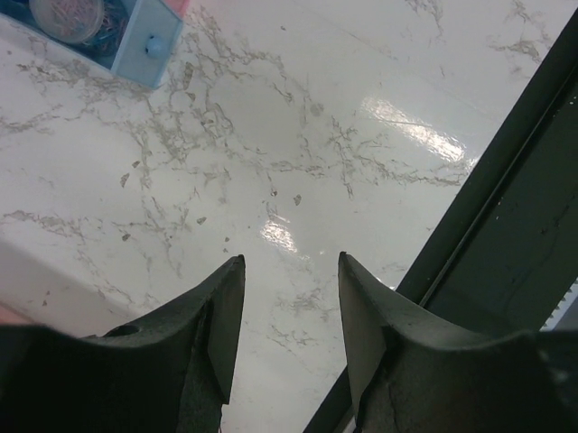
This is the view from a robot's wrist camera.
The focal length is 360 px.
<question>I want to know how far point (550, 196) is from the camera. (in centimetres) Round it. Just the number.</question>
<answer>36</answer>
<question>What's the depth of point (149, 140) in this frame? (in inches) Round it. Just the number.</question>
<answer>14</answer>
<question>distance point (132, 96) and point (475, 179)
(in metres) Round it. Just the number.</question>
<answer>0.36</answer>
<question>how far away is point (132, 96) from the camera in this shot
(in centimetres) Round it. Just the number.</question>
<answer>36</answer>
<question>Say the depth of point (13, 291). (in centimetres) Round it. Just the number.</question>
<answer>39</answer>
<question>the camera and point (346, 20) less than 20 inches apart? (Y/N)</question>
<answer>Y</answer>
